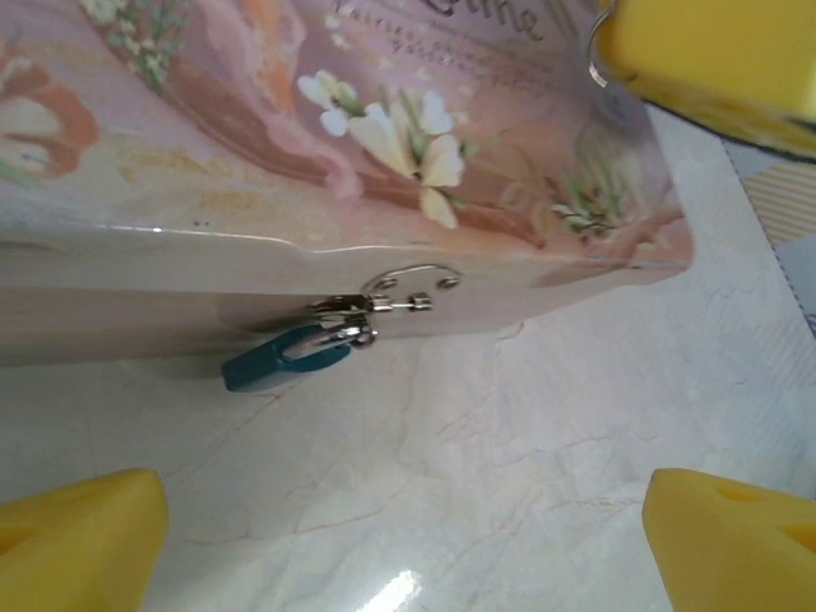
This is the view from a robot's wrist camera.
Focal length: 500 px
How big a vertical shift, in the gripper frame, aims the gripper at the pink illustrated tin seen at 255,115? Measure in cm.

6.5 centimeters up relative to the gripper axis.

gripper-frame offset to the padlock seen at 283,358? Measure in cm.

The padlock seen at 283,358 is 2.9 centimeters to the left, 0.9 centimeters up and 3.5 centimeters forward.

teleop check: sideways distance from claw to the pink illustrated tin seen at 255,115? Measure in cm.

My estimate is 2.3 centimeters to the left.

